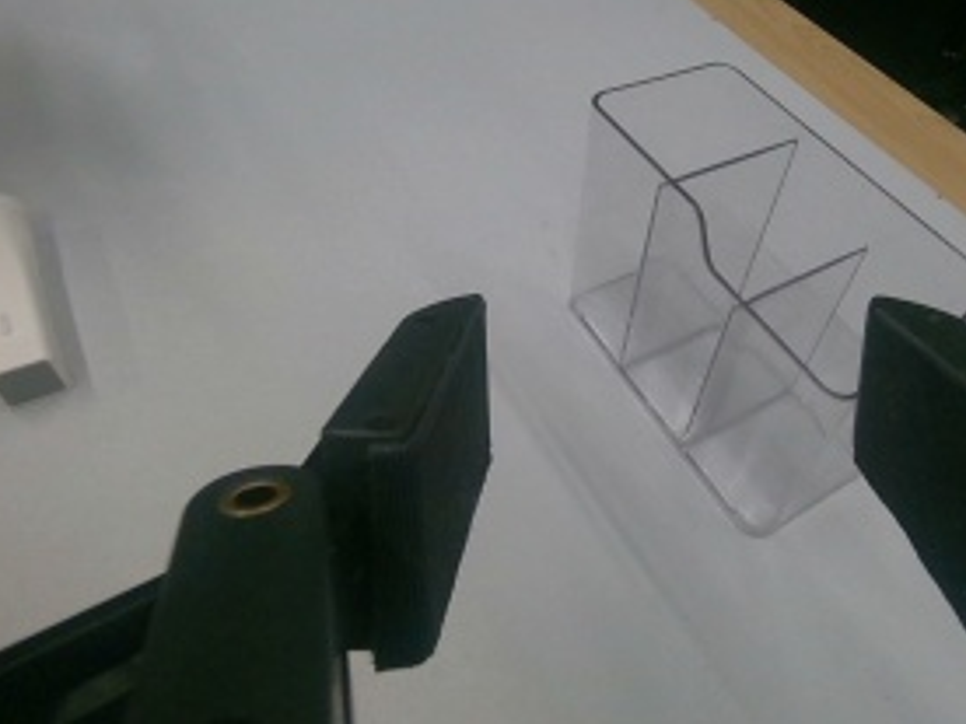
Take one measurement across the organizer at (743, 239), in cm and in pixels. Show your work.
Actual span ≈ 11.3 cm
Edge pixels: (637, 392), (836, 152)
Span in pixels = √((836 - 637)² + (392 - 152)²) = 312 px
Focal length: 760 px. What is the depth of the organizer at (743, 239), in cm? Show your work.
Depth = focal length × actual span / span in pixels = 760 × 11.3 / 312 = 27.5 cm
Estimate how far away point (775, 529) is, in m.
0.268
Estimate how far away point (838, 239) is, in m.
0.259
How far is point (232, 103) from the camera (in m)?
0.390
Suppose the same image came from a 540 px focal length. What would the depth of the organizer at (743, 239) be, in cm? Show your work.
Depth = focal length × actual span / span in pixels = 540 × 11.3 / 312 = 19.6 cm
